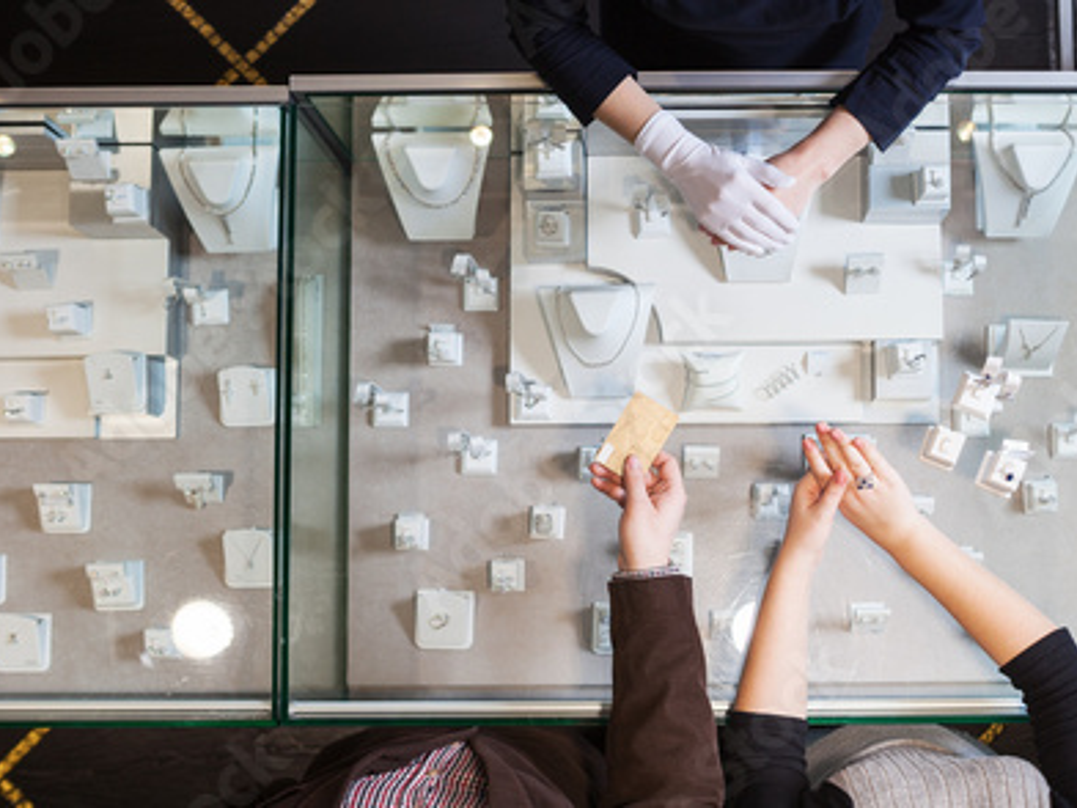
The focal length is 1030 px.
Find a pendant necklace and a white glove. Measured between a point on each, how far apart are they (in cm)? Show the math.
Pendant necklace: pixel (229, 202), depth ≈ 112.4 cm
White glove: pixel (721, 185), depth ≈ 105.9 cm
Difference across the image ≈ 52.9 cm
Depth difference = 112.4 - 105.9 = 6.5 cm
Distance = √(difference across the image² + depth difference²) = √(52.9² + 6.5²) = 53.3 cm
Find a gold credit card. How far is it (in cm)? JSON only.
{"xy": [638, 432], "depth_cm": 107.8}
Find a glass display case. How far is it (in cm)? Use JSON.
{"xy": [627, 298], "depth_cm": 111.8}
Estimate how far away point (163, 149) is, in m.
1.131
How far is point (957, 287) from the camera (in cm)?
113.8
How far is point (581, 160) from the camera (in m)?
1.128
